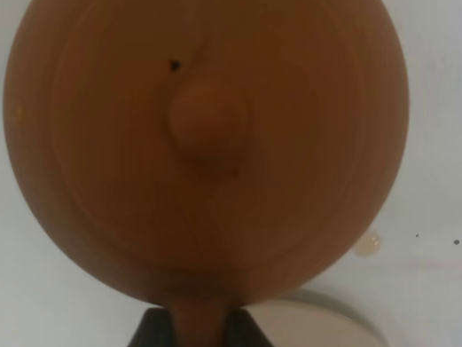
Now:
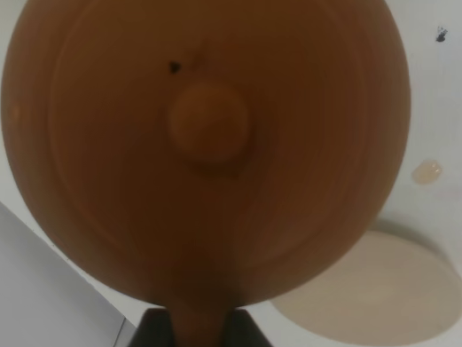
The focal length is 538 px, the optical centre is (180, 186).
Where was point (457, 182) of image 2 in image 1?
[395, 255]
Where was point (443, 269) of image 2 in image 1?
out of view
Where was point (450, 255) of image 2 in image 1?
[385, 338]
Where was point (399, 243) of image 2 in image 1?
[334, 321]
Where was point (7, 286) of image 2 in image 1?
out of view
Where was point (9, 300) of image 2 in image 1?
out of view
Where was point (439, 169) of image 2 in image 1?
[378, 239]
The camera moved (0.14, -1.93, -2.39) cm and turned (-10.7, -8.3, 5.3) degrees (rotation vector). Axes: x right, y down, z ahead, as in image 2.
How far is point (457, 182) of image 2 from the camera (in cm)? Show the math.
In image 1: (395, 255)
Lens distortion: small
With the camera's turn undone = (395, 255) rotated by (10.7, 8.3, -5.3) degrees = (492, 130)
Shift in y = 130 - 182 = -52 px
Pixels from centre = 130 - 186 = -56 px
Depth = (focal length · move down - pixels from centre · move ahead) / shift = (538 · (-1.93) - (-56) · (-2.39)) / (-52) = (-1038.34 - 133.84) / (-52) = -1172.18 / (-52) = 22.5 cm
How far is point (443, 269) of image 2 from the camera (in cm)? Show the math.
In image 1: out of view, so can't triangulate
Depth by eye ≈ 25.2 cm
